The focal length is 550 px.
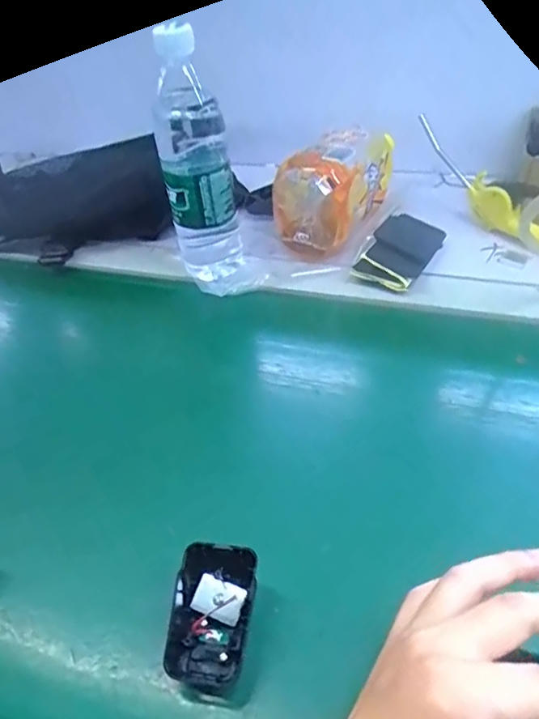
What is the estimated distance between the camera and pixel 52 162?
73.5 centimetres

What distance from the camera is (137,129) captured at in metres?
0.806

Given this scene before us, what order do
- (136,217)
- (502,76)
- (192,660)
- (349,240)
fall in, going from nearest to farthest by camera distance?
(192,660), (349,240), (502,76), (136,217)

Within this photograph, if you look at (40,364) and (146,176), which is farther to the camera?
(146,176)

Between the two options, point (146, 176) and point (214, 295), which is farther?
point (146, 176)

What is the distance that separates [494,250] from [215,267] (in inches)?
11.37

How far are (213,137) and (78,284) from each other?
0.215 m

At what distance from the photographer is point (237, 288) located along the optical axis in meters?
0.563

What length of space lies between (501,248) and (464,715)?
474 millimetres

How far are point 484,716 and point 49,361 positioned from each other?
0.527m

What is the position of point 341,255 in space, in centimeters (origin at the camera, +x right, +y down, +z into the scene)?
(7.8, -11.2, 59.6)

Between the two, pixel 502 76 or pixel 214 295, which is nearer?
pixel 214 295

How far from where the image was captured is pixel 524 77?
2.922 ft

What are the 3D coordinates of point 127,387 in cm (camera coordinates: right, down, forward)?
(-17.4, 3.4, 67.7)

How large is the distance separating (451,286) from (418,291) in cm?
3.6

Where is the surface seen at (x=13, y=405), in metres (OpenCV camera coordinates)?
(-0.307, 0.055, 0.661)

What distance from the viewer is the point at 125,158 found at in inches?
33.15

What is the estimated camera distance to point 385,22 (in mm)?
755

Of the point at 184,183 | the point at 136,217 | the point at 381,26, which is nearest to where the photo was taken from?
the point at 184,183

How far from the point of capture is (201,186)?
0.502 metres

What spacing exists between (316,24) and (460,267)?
0.368m

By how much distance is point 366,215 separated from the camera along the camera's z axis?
2.005 ft

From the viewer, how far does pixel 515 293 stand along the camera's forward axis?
1.706 ft
